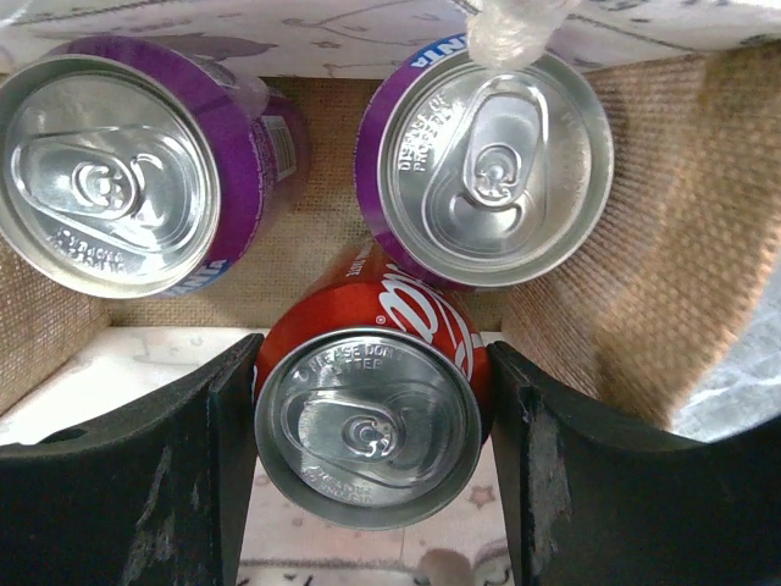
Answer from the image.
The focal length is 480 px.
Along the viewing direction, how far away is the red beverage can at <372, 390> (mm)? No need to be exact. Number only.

114

